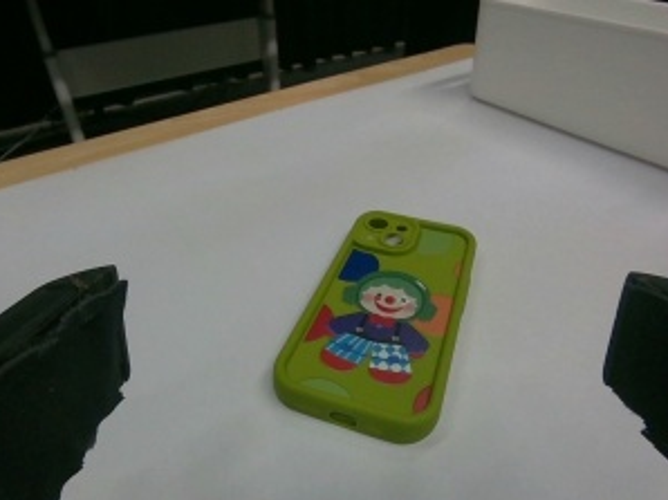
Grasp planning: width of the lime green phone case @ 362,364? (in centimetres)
Something like 7.4 cm.

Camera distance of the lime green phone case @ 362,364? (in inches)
Somewhere near 8.7 in.

